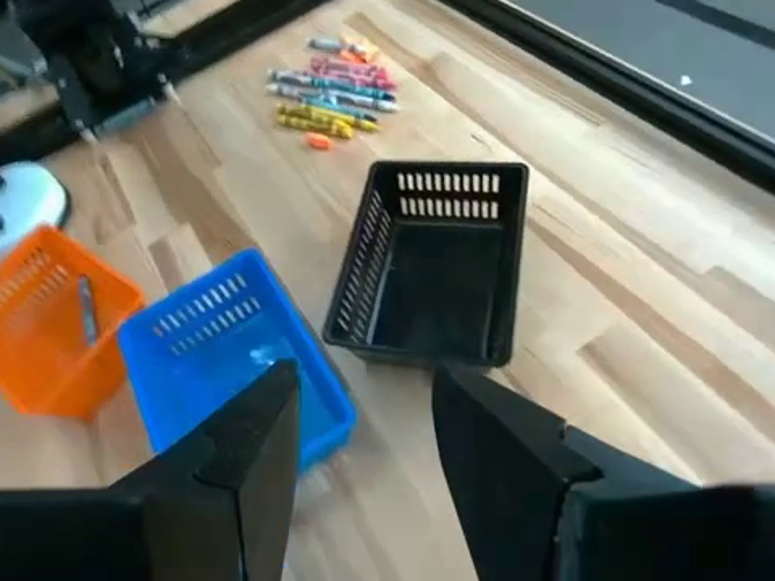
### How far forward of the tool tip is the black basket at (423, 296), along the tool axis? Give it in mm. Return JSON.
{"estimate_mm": 263}

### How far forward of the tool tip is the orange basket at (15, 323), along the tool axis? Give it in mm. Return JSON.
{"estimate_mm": 320}

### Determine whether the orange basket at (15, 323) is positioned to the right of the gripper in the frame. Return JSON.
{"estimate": false}

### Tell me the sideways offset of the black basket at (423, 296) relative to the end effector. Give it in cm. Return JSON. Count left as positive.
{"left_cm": -6.1}

